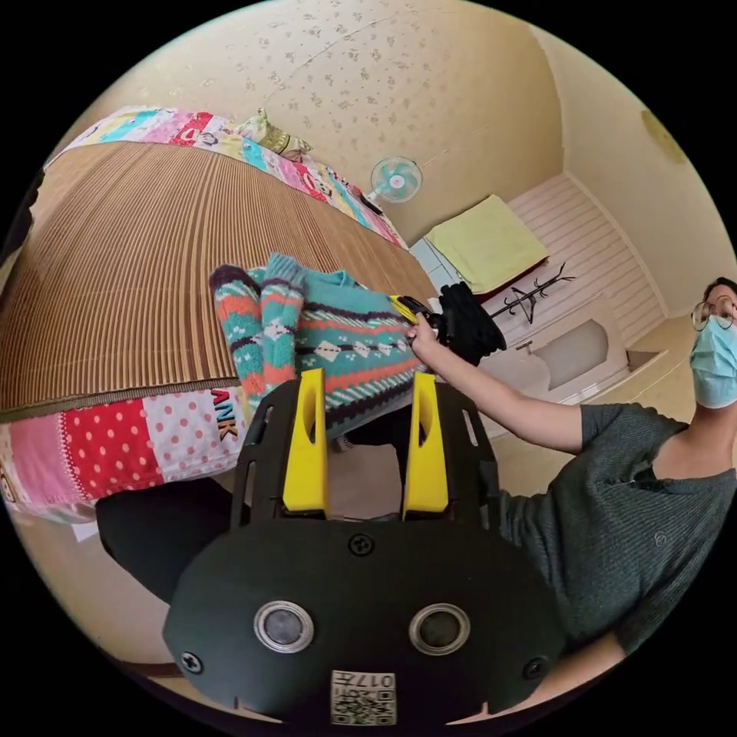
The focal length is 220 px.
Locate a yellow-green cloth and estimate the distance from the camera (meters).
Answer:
[487,242], 2.067 meters

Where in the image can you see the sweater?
[338, 338]

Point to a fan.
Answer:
(394, 179)

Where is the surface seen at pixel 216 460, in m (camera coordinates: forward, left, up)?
(0.230, 0.205, -0.110)

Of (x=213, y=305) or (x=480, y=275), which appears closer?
(x=213, y=305)

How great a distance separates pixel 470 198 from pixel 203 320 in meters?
3.069

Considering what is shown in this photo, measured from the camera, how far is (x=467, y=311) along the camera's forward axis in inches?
43.10

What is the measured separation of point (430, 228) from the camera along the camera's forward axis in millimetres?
2338

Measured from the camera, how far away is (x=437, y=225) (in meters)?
2.296

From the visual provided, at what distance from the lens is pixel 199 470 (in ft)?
0.698

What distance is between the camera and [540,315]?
7.055 ft

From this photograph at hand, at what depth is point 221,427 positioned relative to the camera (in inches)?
9.38

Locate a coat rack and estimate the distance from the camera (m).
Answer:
(530,295), 2.151 m

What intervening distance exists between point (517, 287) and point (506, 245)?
0.554 m

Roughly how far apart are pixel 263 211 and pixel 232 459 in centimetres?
66.7

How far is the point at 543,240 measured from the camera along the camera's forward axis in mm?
1929

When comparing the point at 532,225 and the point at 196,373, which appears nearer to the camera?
the point at 196,373

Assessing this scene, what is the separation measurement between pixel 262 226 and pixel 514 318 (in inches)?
111.39

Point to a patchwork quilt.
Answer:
[114, 445]

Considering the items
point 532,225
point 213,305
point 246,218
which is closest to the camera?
point 213,305

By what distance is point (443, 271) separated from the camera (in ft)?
7.883

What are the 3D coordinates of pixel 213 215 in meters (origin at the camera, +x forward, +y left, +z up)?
(0.341, 0.372, 0.381)
